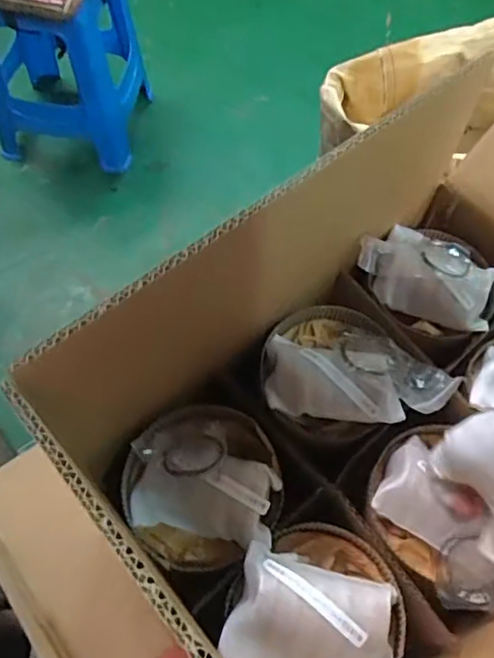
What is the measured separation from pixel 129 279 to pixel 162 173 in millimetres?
330

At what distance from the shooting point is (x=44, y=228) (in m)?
1.464

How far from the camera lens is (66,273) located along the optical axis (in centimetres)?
140.9

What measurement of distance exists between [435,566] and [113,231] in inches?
47.95

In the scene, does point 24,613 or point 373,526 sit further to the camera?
point 24,613

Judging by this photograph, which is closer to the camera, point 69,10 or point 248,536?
point 248,536

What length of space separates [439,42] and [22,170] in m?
1.098

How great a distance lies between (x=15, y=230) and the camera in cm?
144.3

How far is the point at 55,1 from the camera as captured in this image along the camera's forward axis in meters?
1.180

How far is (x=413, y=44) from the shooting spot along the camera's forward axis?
0.874 metres

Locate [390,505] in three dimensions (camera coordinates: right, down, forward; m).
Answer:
(0.106, 0.130, 0.431)

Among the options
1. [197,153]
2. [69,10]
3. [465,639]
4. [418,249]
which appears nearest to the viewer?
[465,639]

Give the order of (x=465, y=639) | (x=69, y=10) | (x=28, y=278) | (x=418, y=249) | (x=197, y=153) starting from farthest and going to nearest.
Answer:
(x=197, y=153)
(x=28, y=278)
(x=69, y=10)
(x=418, y=249)
(x=465, y=639)

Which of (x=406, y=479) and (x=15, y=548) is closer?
(x=406, y=479)

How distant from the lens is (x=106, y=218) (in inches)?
58.72

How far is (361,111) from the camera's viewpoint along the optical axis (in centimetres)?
88.2

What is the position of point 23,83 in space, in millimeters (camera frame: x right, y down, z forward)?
(-621, -684, 1615)

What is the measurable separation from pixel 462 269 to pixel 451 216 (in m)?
0.072

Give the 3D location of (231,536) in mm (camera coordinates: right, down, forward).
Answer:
(-11, 148, 423)

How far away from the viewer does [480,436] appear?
36.9cm

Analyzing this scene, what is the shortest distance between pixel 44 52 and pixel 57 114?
25.8 cm

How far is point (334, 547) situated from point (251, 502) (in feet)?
0.245

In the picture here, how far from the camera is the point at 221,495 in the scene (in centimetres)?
41.5
